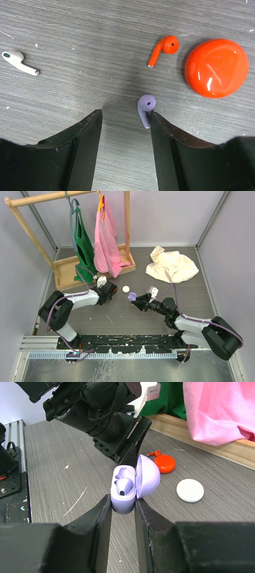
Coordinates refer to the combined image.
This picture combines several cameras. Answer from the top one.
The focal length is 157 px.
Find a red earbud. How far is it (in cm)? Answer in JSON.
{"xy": [169, 45], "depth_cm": 13.0}
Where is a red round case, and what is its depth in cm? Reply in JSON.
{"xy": [216, 68], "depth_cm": 12.1}
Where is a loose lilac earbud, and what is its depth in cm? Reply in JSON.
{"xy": [146, 109], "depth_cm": 14.5}
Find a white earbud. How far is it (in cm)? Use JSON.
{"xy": [20, 62], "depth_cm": 14.7}
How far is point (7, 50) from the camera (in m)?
0.140
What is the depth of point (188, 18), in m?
0.135
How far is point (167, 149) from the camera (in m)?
0.083
